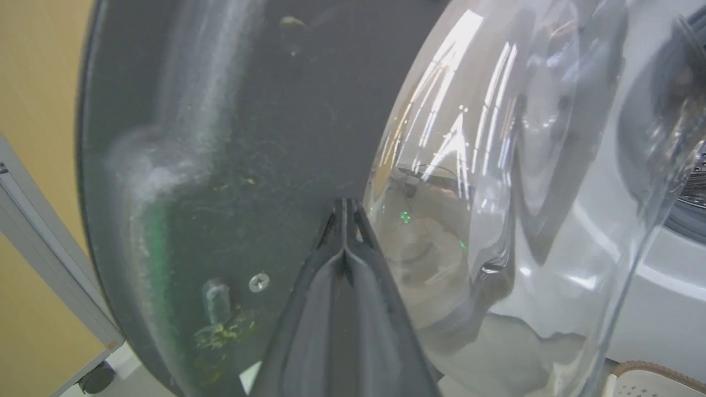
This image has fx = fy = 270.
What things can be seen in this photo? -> There is an open round appliance door with a clear bowl, a dark gripper, part of a white machine, and a yellowish wood-look surface.
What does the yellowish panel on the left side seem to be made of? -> Wood or wood-look laminate
Does the point at (52, 194) appear deeper in the image than the point at (85, 279)? Answer yes or no. -> No.
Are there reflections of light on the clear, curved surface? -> Yes, bright streaks are visible
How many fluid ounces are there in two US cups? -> 16 fluid ounces
checking depth order, the point located at (50, 248) or the point at (137, 371) nearer the camera? -> The point located at (50, 248).
